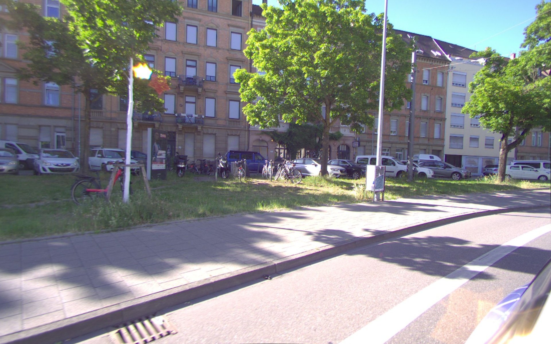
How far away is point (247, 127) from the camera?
30024 millimetres

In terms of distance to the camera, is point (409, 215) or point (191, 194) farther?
point (191, 194)

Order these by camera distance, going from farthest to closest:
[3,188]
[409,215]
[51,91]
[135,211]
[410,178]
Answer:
[51,91], [410,178], [3,188], [409,215], [135,211]

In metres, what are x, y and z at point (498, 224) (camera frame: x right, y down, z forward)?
(6.00, 1.42, 7.52)

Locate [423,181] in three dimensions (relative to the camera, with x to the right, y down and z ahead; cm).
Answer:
(940, 79, 1767)

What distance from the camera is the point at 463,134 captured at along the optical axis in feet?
128

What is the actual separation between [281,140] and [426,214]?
933 inches

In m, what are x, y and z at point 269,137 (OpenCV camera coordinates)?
(-0.27, -3.28, 31.04)

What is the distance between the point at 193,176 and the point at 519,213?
48.9ft

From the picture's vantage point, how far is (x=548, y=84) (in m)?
17.1

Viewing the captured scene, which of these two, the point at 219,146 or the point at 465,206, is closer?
the point at 465,206

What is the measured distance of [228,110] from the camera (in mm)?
29655

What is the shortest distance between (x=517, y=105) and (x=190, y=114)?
25.7 metres

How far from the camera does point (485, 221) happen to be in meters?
7.86

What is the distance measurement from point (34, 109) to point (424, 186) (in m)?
31.1

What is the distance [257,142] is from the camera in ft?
118

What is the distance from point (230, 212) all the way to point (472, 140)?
43.6m

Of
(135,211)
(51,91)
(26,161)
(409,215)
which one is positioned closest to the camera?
(135,211)

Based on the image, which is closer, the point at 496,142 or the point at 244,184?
the point at 244,184

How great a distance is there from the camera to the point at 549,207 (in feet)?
37.0

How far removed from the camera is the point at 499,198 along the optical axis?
12724 millimetres

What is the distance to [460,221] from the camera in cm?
785

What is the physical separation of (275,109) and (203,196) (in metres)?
6.16
